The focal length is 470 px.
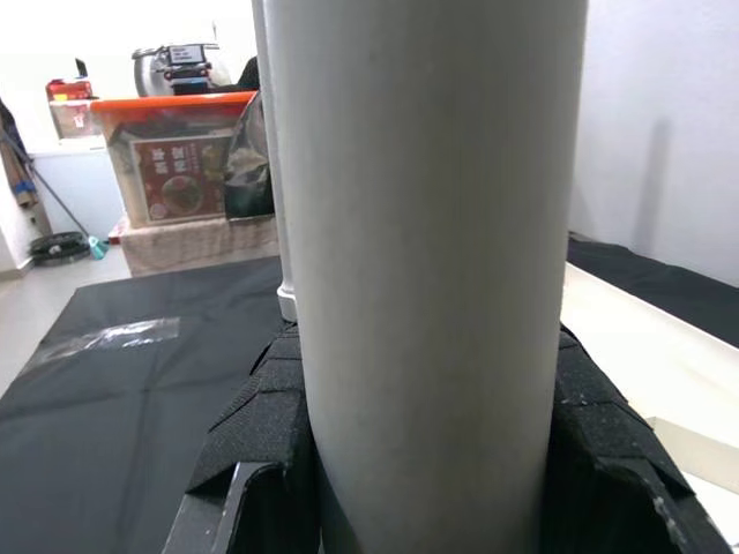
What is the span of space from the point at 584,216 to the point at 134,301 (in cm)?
73.2

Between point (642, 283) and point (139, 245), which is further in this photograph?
point (139, 245)

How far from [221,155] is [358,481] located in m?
1.09

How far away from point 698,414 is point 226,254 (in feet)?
3.15

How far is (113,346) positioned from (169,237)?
563 millimetres

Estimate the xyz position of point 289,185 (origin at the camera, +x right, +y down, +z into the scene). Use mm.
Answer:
(-11, -11, 61)

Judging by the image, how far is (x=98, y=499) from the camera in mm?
330

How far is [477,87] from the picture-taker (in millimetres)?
53

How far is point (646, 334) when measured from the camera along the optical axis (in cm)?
41.9

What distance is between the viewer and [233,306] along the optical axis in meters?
0.61

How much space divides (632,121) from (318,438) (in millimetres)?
780

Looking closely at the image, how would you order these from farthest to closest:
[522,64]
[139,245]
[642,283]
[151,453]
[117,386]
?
1. [139,245]
2. [642,283]
3. [117,386]
4. [151,453]
5. [522,64]

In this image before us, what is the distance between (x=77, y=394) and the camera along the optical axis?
45.1 centimetres

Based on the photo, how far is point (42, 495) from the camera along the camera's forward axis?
33.7 cm

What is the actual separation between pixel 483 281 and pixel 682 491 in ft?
0.11

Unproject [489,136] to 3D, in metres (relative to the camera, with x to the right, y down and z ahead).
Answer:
(0.014, -0.016, 0.055)

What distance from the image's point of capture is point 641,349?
404mm

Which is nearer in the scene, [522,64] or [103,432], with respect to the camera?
[522,64]

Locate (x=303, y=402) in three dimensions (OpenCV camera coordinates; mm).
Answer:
(-9, 18, 65)

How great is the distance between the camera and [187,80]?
1.06m

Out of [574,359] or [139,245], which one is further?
[139,245]

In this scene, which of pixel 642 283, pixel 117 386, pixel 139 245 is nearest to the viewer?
pixel 117 386

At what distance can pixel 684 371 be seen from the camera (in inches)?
14.55
